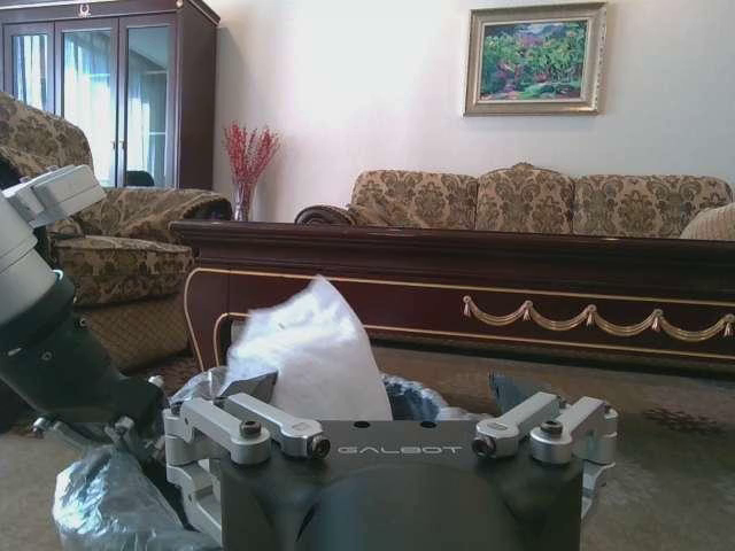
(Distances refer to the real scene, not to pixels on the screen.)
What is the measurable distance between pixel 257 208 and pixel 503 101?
1.777m

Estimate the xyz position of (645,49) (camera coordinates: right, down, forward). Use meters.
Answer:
(1.647, -1.323, 2.581)

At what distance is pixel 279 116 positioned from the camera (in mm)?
3127

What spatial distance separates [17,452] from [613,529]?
1.171 meters

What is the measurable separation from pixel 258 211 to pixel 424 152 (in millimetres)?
1219

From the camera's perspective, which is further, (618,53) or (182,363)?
(618,53)

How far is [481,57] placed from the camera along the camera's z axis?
9.149 feet

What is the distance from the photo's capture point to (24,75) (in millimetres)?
3153

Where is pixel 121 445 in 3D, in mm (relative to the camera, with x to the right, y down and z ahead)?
(-149, 104, 275)

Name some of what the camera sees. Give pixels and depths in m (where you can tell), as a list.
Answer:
- crumpled white paper [312,350]
- dark table [459,288]: 0.848 m

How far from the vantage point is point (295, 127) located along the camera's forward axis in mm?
3104

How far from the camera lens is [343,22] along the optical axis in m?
2.984

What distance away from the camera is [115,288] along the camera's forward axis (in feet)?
4.115

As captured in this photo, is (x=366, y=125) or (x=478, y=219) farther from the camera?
(x=366, y=125)

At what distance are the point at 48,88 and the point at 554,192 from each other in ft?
11.083

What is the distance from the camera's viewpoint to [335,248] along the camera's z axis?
34.95 inches

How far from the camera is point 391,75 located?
115.46 inches

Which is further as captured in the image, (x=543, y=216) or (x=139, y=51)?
(x=139, y=51)
